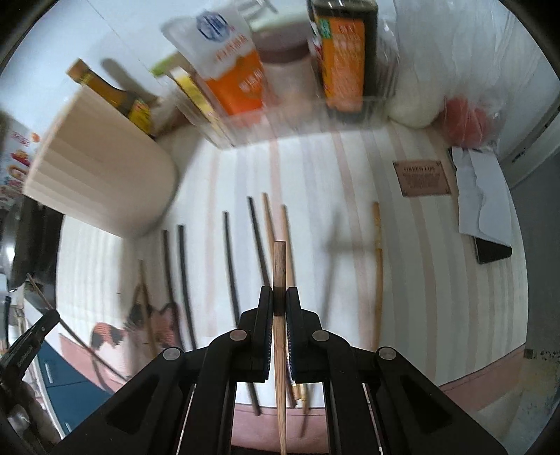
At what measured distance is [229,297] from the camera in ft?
0.762

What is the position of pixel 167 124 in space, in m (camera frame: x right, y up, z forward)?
(-0.200, 0.202, 0.305)

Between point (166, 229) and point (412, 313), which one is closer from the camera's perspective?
point (412, 313)

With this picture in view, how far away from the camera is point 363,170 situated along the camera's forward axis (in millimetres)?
235

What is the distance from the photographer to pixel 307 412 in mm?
184

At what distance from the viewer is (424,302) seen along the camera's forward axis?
0.188 metres

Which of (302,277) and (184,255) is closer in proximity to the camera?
(302,277)

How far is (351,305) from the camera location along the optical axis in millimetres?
205

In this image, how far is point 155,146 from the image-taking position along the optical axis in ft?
0.814

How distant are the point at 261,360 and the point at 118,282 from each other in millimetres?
329

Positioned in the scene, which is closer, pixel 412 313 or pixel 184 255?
pixel 412 313

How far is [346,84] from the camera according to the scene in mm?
183

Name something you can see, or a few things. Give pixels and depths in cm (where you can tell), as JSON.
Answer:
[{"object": "dark phone", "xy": [492, 250]}, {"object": "mat", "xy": [420, 280], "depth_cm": 19.5}, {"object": "brown wooden chopstick", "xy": [279, 266], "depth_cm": 12.3}, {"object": "folded paper", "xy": [483, 196]}]

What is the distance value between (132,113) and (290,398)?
47.5cm

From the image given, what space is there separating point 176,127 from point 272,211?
0.820ft

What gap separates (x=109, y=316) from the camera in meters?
0.265

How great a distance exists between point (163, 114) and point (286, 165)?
0.253 m

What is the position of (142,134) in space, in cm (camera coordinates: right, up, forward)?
(-18.3, 13.8, 21.9)
